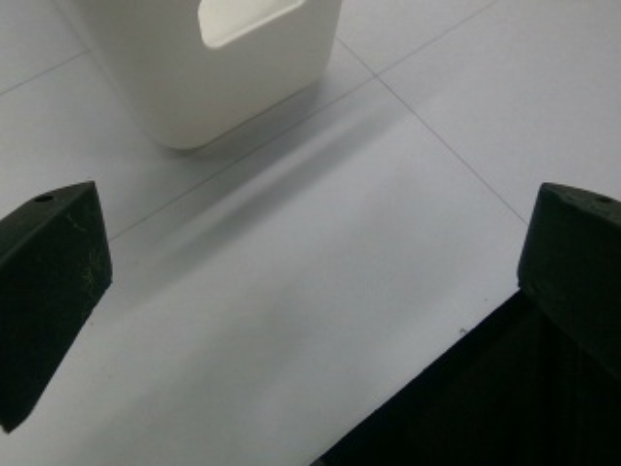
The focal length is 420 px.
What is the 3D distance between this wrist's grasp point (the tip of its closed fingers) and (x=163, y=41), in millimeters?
63

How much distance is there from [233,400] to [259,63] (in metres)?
0.118

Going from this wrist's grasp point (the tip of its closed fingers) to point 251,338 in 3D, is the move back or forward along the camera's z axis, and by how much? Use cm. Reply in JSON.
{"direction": "forward", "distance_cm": 4.2}

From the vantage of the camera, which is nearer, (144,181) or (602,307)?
(602,307)

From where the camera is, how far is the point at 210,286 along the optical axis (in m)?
0.156

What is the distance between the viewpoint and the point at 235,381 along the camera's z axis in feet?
0.472

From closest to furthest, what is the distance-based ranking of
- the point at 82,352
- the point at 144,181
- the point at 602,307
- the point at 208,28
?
1. the point at 602,307
2. the point at 82,352
3. the point at 144,181
4. the point at 208,28

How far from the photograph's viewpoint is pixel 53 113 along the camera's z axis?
18.1cm

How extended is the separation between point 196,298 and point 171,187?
0.048m

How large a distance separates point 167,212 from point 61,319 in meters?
0.096

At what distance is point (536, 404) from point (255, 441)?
96mm

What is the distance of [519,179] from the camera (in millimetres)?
180

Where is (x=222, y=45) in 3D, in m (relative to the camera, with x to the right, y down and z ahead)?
(-0.028, -0.058, 0.130)

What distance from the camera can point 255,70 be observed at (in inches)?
5.95

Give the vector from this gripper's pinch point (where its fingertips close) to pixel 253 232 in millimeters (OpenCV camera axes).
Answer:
(-21, 4, 57)

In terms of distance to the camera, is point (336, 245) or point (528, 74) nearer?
point (336, 245)

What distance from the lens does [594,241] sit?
0.069 metres

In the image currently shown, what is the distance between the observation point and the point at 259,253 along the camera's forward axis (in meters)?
0.162

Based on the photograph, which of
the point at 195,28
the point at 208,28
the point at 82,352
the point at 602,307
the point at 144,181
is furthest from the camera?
the point at 208,28

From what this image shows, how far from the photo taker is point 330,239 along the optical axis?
0.165 meters

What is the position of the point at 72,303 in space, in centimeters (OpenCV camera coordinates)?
(-4.5, 1.4, 7.8)

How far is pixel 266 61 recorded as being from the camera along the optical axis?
15.1 cm

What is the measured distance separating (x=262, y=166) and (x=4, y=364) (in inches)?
5.03

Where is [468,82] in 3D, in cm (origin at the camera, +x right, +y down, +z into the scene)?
(7.2, -6.9, 19.7)

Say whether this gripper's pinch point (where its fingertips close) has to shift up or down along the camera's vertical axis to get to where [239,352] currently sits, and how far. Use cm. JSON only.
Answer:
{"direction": "down", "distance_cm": 4.7}

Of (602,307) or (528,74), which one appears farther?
(528,74)

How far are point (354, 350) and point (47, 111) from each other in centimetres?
16.7
